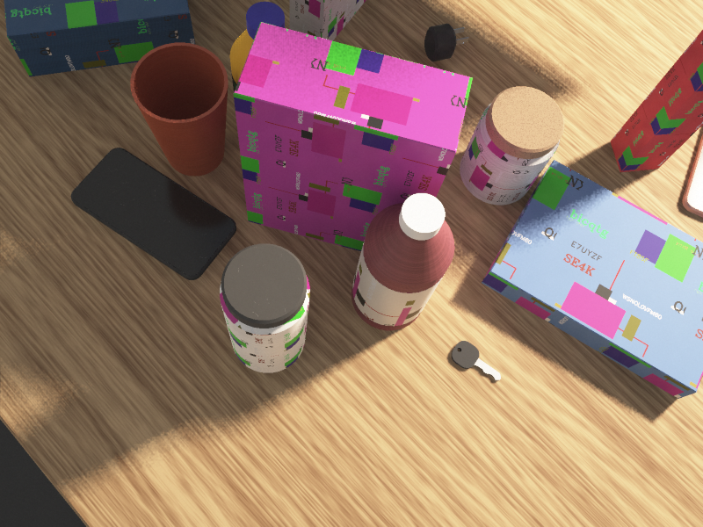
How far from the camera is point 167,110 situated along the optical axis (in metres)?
0.64

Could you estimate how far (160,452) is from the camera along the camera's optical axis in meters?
0.57

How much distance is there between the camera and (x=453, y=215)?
677 mm

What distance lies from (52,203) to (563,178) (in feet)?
1.57

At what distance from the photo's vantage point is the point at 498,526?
22.73 inches

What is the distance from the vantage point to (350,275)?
0.65 m

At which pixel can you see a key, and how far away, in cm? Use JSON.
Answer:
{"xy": [471, 358], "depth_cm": 62.3}

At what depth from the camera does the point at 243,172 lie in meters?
0.57

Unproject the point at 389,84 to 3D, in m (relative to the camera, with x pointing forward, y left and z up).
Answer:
(0.478, -0.026, 0.122)

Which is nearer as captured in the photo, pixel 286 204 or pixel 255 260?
pixel 255 260

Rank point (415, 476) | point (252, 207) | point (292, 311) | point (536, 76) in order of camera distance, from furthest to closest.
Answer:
point (536, 76), point (252, 207), point (415, 476), point (292, 311)

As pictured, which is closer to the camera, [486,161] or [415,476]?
[415,476]

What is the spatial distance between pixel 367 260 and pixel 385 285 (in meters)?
0.02

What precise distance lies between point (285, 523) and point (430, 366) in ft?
0.59

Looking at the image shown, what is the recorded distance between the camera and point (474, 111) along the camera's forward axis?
0.72 metres

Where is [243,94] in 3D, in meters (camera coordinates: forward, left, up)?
(0.465, 0.072, 0.113)

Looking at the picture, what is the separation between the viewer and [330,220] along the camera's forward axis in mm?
609

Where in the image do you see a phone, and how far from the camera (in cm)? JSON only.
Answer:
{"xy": [155, 212], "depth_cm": 64.2}

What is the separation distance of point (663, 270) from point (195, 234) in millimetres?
429
